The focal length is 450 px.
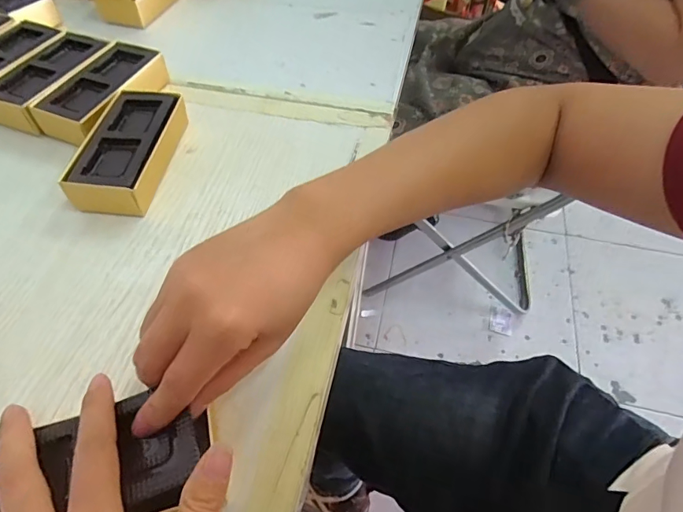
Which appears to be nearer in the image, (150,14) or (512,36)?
(150,14)

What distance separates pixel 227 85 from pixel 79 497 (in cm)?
37.1

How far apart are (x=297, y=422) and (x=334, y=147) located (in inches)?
9.08

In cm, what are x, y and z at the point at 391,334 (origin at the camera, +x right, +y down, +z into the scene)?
(11.7, 18.6, 109.4)

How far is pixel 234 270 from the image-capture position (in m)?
0.204

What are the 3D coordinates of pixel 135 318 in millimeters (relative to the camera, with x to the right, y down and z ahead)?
(-133, 40, 289)

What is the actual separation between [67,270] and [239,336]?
194mm

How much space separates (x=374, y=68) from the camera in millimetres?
453

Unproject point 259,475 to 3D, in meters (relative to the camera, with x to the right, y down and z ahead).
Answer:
(-0.044, 0.115, 0.243)

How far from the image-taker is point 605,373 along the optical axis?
3.465 feet

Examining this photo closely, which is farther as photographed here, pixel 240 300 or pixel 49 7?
pixel 49 7

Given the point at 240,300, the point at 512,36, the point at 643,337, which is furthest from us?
the point at 643,337

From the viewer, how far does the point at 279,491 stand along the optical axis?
238 mm

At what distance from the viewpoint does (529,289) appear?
3.816ft

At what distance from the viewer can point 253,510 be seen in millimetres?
234

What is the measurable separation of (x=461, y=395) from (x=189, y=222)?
319mm

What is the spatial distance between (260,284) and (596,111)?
0.757ft

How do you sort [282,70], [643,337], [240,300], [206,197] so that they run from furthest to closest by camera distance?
[643,337], [282,70], [206,197], [240,300]

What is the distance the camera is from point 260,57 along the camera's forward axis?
0.469 meters

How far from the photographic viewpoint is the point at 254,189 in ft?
1.192

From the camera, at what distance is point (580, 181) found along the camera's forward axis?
286 millimetres

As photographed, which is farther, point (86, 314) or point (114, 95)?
point (114, 95)

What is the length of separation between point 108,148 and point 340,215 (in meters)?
0.218
